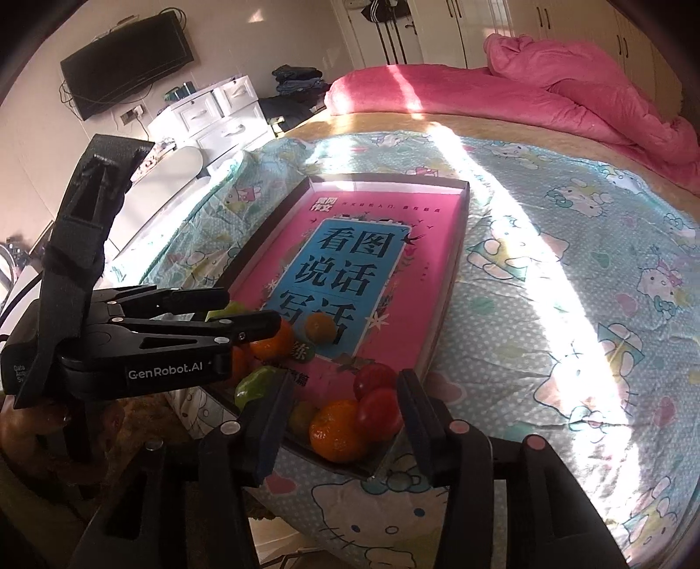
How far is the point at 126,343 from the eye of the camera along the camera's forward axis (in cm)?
8.2

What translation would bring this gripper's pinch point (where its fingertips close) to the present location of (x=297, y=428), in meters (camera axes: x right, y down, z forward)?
(-0.035, 0.046, 0.038)

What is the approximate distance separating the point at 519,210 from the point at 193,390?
1.411 feet

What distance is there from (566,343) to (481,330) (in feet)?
0.264

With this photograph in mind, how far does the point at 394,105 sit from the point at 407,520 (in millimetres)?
857

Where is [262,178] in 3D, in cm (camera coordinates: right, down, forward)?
(-16.7, -25.4, 47.1)

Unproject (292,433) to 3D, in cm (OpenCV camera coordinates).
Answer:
(-3.7, 8.8, 16.9)

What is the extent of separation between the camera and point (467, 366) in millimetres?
185

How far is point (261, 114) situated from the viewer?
1.256 meters

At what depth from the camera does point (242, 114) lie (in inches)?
45.29

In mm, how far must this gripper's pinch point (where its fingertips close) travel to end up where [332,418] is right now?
38

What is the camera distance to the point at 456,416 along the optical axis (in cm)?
16.8

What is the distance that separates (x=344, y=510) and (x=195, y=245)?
0.420m

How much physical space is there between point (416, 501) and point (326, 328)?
148mm

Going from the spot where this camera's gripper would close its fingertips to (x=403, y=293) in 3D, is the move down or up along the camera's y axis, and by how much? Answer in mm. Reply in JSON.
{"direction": "up", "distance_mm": 48}

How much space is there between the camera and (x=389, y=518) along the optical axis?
13.7 cm

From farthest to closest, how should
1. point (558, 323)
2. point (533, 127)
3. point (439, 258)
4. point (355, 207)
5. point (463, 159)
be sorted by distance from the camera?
point (533, 127)
point (463, 159)
point (355, 207)
point (439, 258)
point (558, 323)

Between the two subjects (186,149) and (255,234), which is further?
(186,149)

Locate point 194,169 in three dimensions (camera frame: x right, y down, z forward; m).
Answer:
(-0.732, -0.655, 1.011)

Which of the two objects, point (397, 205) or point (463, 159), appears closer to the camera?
point (397, 205)

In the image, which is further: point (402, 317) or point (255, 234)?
point (255, 234)

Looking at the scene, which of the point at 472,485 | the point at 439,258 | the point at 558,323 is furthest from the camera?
the point at 439,258

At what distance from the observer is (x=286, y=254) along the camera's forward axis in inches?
11.96

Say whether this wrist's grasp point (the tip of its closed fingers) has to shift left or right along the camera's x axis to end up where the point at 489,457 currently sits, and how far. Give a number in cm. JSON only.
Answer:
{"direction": "right", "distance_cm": 3.9}

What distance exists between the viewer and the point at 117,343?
8.0 cm

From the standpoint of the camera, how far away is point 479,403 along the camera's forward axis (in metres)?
0.168

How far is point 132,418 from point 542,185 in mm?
586
